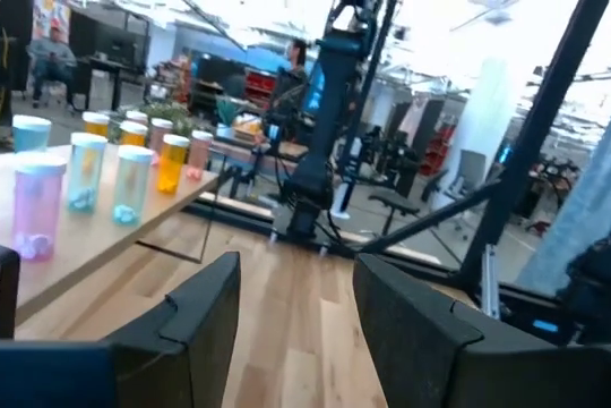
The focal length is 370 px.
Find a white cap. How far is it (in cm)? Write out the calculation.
Pixel: (134, 153)
Edge pixels: (118, 150), (152, 156)
Size in the image = sqrt((152 - 118)^2 + (156 - 150)^2) = 35 px
Physical size ≈ 2.6 cm
Distance = focal length * physical size / size in the image = 370 * 2.6 / 35 = 27.5 cm
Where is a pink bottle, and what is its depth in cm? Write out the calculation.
Pixel: (40, 169)
Edge pixels: (36, 261), (41, 151)
Size in the image = sqrt((41 - 36)^2 + (261 - 151)^2) = 110 px
Physical size ≈ 6.5 cm
Distance = focal length * physical size / size in the image = 370 * 6.5 / 110 = 21.9 cm
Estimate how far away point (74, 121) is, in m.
4.565
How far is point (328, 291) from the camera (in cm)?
60.5
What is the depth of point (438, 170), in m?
4.677
